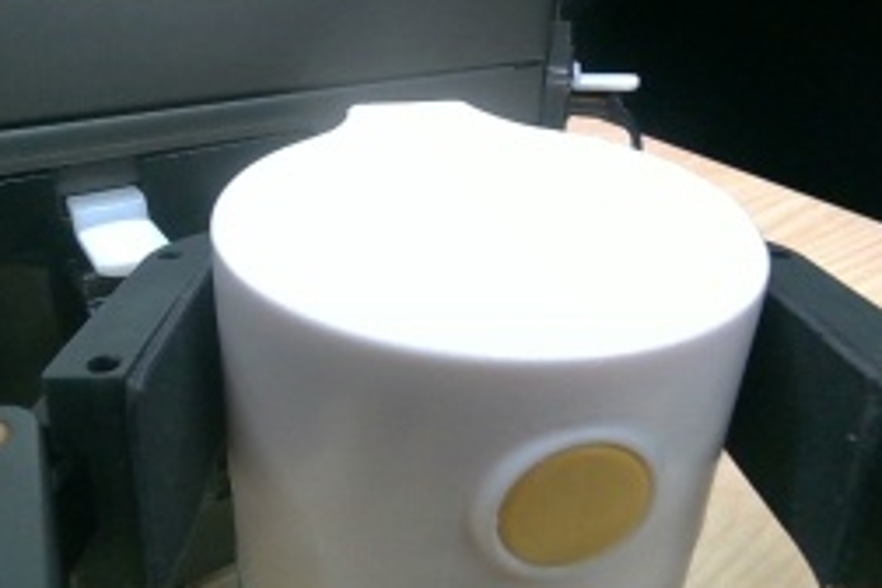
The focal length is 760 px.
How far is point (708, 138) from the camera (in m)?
1.44
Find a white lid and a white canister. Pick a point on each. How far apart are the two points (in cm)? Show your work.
White lid: at (456, 232), depth ≈ 8.2 cm
White canister: at (488, 278), depth ≈ 7.4 cm
Offset in the image plane ≈ 0.5 cm
Depth offset = 8.2 - 7.4 = 0.8 cm
Distance = sqrt(offset in the image plane^2 + depth offset^2) = sqrt(0.5^2 + 0.8^2) = 0.9 cm
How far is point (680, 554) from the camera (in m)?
0.08
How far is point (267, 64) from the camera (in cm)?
15.7
